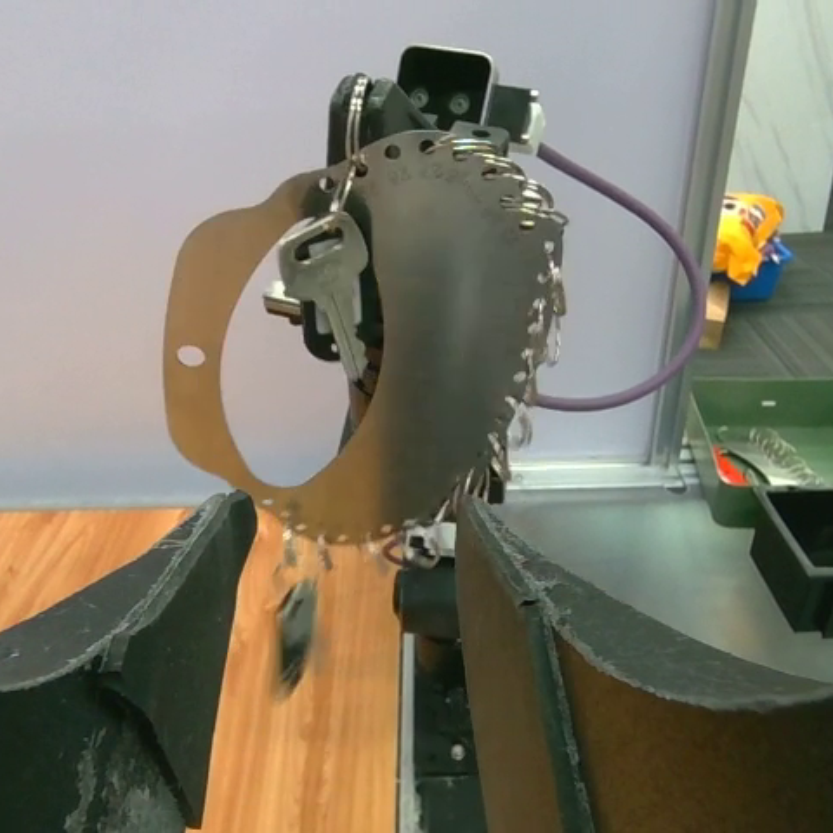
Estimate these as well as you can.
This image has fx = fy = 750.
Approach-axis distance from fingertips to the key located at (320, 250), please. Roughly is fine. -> about 83 mm
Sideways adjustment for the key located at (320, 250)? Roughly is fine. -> 7 mm left
